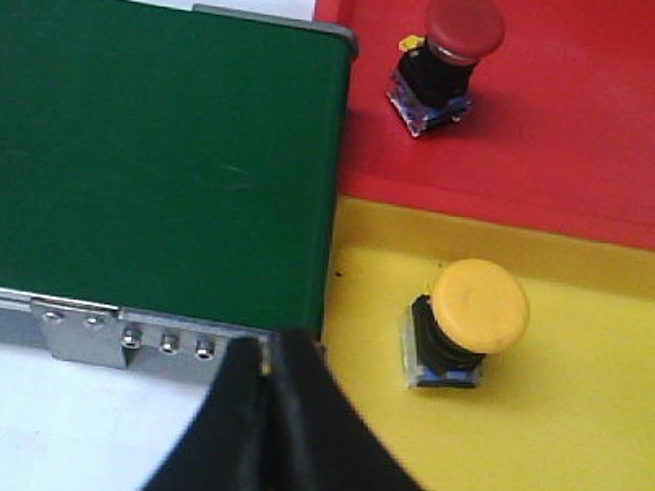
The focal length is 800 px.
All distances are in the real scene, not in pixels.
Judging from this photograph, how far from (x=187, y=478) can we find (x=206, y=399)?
0.02m

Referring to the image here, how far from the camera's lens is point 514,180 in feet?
1.41

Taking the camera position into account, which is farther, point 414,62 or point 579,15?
point 579,15

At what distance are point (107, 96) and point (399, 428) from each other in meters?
0.20

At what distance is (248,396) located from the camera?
9.4 cm

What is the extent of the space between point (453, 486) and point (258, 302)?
125mm

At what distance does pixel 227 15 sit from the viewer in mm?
364

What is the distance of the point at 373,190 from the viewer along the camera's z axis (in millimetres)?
381

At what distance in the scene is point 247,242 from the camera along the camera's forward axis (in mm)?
319

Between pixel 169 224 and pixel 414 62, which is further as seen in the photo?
pixel 414 62

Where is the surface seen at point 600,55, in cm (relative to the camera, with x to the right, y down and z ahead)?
(15.9, -11.2, 47.7)

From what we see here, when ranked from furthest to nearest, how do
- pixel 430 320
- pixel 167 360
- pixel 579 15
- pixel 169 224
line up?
1. pixel 579 15
2. pixel 167 360
3. pixel 430 320
4. pixel 169 224

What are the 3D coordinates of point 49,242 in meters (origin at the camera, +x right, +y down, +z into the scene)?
(-0.108, -0.001, 0.306)

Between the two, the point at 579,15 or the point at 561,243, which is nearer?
the point at 561,243

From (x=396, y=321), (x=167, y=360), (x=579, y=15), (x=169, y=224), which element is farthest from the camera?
(x=579, y=15)

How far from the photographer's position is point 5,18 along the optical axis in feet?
1.13

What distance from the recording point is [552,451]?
374 millimetres

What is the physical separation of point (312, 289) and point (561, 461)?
14.4cm

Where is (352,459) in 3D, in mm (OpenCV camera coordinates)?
(2, 21, 82)

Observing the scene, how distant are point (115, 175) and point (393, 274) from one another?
148 mm

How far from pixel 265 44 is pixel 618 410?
0.23 m

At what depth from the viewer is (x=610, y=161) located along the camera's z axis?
443mm

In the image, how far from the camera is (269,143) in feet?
1.11
